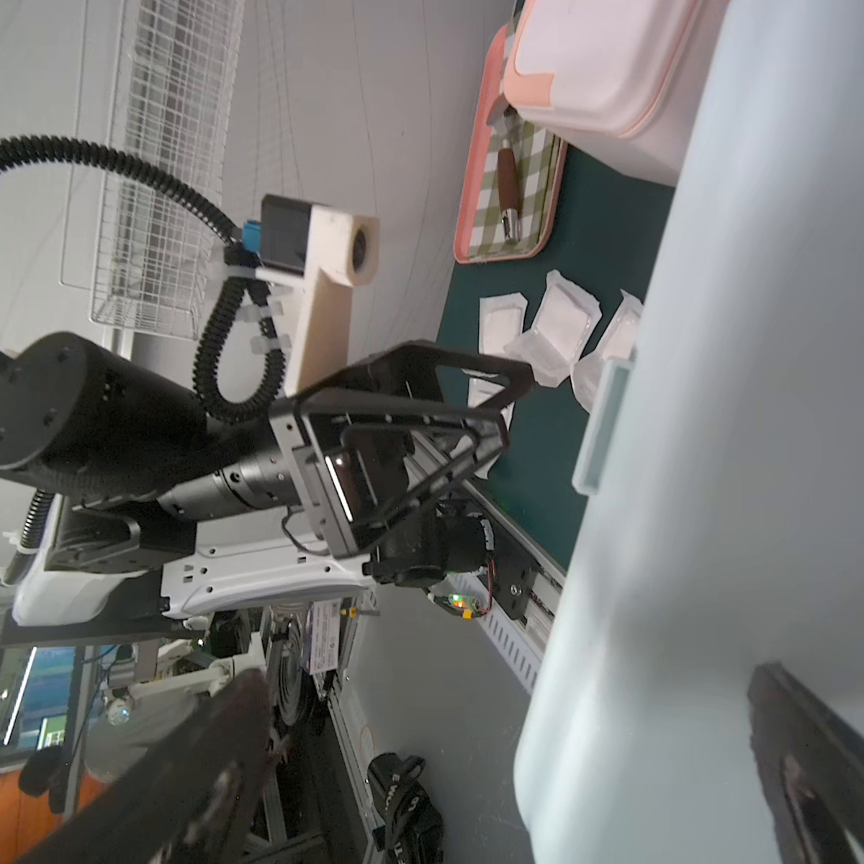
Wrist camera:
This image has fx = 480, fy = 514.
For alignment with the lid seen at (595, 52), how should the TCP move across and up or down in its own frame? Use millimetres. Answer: The gripper should go 57 millimetres to the right and 146 millimetres up.
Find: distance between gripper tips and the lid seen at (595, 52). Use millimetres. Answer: That's about 340 millimetres.
